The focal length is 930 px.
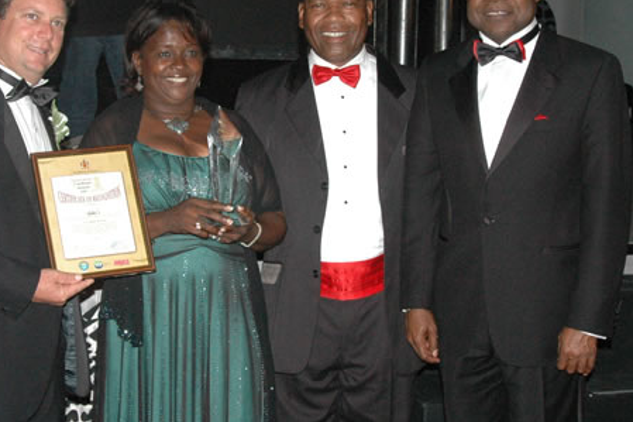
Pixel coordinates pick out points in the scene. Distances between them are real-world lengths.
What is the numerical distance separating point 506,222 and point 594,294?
299 mm

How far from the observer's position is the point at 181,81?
258 cm

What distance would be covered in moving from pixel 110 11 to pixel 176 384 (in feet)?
10.2

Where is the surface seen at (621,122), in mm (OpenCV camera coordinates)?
(829, -243, 2580)

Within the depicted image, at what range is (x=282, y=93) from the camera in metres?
2.88

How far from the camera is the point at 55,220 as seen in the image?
216 cm

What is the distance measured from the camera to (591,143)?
2.56m

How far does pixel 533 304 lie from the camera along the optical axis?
2.63 meters

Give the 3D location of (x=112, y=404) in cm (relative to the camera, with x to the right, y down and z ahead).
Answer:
(-57, 54, 259)

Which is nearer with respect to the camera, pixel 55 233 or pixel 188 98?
pixel 55 233

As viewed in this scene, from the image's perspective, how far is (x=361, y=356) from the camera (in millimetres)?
2821

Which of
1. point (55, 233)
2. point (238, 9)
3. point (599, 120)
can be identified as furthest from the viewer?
point (238, 9)

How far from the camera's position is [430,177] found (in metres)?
2.74

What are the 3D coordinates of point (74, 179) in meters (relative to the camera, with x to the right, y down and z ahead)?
(-0.57, -0.07, 2.18)

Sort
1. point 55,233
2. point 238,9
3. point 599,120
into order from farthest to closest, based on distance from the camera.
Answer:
point 238,9
point 599,120
point 55,233

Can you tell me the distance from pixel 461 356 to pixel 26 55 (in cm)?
144

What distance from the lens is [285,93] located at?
287 centimetres

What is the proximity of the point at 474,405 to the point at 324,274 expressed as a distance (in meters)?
0.57

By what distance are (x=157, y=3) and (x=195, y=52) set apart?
18cm

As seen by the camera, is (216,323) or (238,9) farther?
(238,9)

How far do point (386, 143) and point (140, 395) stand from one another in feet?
3.38

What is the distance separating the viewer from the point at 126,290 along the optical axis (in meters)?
2.55
